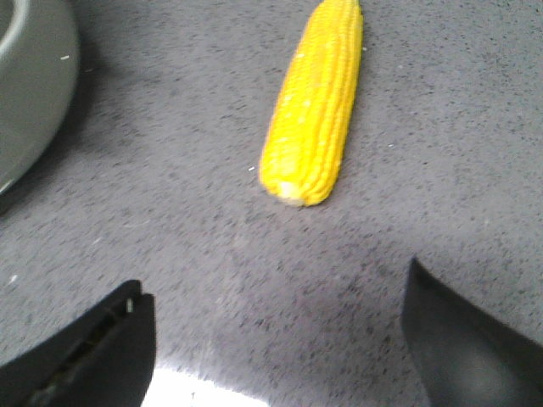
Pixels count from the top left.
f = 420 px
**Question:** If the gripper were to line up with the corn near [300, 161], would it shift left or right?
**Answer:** Right.

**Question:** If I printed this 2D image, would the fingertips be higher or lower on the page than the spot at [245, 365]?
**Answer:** Higher.

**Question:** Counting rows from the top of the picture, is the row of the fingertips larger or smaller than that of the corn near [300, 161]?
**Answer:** Larger.

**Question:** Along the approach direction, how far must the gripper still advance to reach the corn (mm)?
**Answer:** 151 millimeters.

